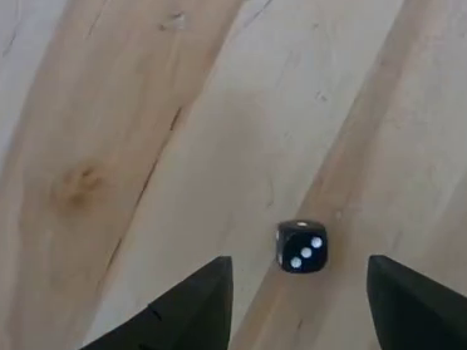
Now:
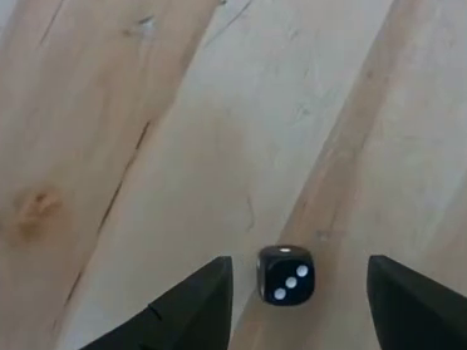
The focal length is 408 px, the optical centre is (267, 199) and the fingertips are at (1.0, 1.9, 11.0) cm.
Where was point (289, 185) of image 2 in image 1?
[306, 165]
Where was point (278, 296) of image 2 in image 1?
[294, 265]
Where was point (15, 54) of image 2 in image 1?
[66, 47]
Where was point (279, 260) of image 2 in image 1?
[296, 232]
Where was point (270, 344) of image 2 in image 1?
[286, 309]
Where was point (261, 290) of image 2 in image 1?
[279, 259]
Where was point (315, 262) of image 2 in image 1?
[329, 236]
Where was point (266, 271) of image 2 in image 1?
[284, 242]
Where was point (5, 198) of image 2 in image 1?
[57, 173]
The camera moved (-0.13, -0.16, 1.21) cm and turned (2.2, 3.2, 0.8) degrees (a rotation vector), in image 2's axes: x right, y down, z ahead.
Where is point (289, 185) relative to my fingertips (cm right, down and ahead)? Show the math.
In image 1: (306, 165)
Lens distortion: small
Corrected for the turn = (306, 165) rotated by (-2.2, -3.2, -0.8) degrees = (283, 180)
Shift in x = 283 - 289 = -6 px, too small to triangulate
Estimated depth ≈ 11.9 cm
Right of the camera = (x - centre x) * depth / focal length = (289 - 267) * 11.9 / 408 = 0.6 cm
Down from the camera = (y - centre y) * depth / focal length = (185 - 199) * 11.9 / 408 = -0.4 cm
Offset = (right, down, depth) - fingertips = (0.6, -0.4, 11.9) - (1.0, 1.9, 11.0) = (-0.4, -2.3, 0.9) cm
Would closing now pinch that exact spot? no
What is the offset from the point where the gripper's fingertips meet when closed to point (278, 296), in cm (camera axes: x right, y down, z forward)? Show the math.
In image 1: (294, 265)
Lens distortion: small
Corrected for the turn = (294, 265) rotated by (-2.2, -3.2, -0.8) degrees = (272, 281)
Shift in y = 281 - 296 = -15 px
Pixels from centre = 281 - 199 = 82 px
Depth = (focal length * move down - pixels from centre * move ahead) / shift = (408 * (-0.16) - 82 * 1.21) / (-15) = (-65.28 - 99.22) / (-15) = -164.5 / (-15) = 11.0 cm
Right of the camera = (x - centre x) * depth / focal length = (278 - 267) * 11.0 / 408 = 0.3 cm
Down from the camera = (y - centre y) * depth / focal length = (296 - 199) * 11.0 / 408 = 2.6 cm
Offset = (right, down, depth) - fingertips = (0.3, 2.6, 11.0) - (1.0, 1.9, 11.0) = (-0.7, 0.7, 0.0) cm
Would closing now pinch that exact spot? yes
